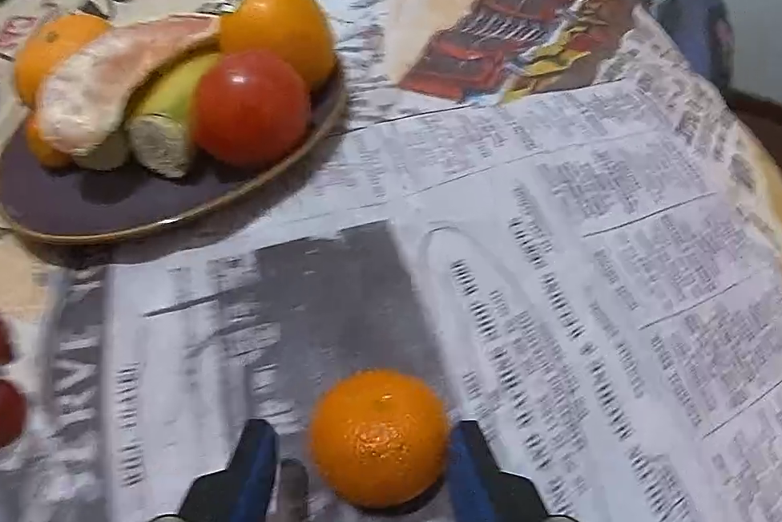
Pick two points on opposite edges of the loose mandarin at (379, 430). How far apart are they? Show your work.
Actual size ≈ 3.6 cm
Edges: (379, 369), (379, 510)
Apparent size = 510 - 369 = 141 px
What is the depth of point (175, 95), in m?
0.194
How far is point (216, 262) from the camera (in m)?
0.183
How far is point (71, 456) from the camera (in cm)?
13.6
